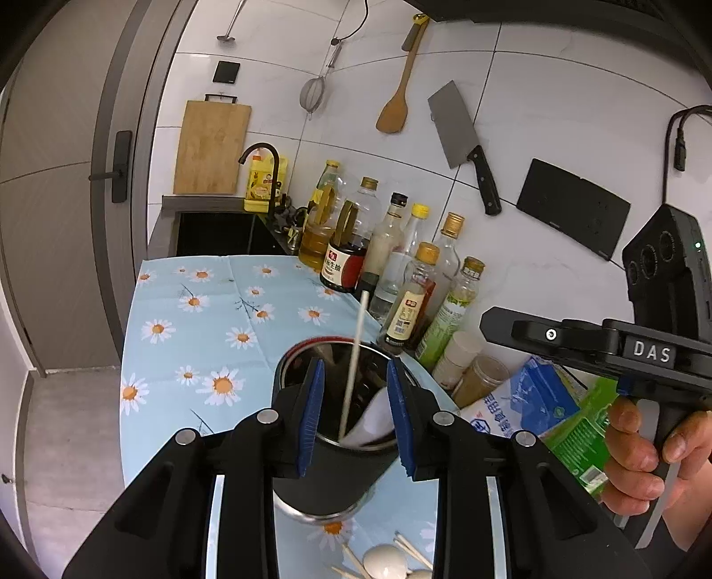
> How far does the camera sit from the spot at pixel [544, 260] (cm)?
Approximately 34.1 cm.
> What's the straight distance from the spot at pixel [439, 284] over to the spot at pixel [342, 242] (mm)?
It comes to 243 mm.
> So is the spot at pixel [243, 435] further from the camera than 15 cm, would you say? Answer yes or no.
no
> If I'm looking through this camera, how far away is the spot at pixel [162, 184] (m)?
Close to 0.784 m.
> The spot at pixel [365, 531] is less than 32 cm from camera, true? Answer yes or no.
yes
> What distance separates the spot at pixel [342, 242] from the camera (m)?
Estimated at 0.589 m.
